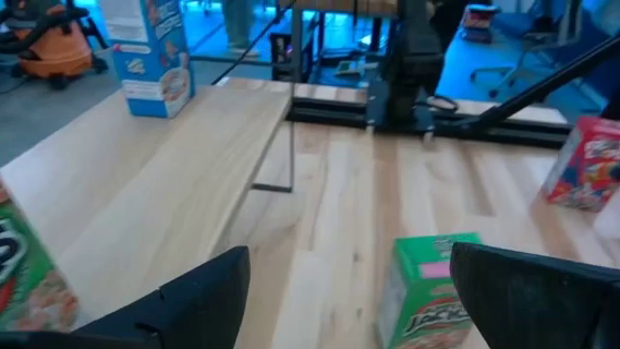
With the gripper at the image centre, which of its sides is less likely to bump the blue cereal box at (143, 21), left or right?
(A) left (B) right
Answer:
B
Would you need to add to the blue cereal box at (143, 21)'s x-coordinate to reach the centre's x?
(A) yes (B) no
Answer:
A
